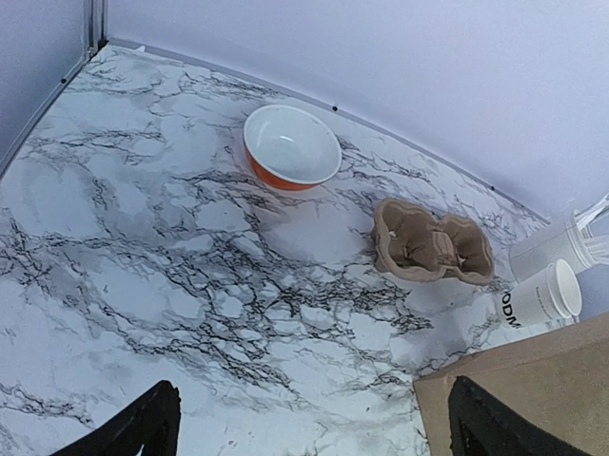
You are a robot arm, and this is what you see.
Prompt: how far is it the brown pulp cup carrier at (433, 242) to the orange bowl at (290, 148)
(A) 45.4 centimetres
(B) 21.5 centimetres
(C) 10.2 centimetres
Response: B

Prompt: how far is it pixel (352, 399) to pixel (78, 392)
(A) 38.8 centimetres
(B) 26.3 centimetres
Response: B

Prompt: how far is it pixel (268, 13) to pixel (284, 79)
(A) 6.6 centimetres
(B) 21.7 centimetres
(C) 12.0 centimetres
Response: C

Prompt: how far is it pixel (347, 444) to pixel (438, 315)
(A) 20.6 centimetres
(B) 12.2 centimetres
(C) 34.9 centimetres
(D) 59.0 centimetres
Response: A

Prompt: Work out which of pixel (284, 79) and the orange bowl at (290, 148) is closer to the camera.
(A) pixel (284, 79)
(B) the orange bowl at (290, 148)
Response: B

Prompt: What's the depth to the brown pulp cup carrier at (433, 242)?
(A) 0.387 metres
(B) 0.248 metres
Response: A

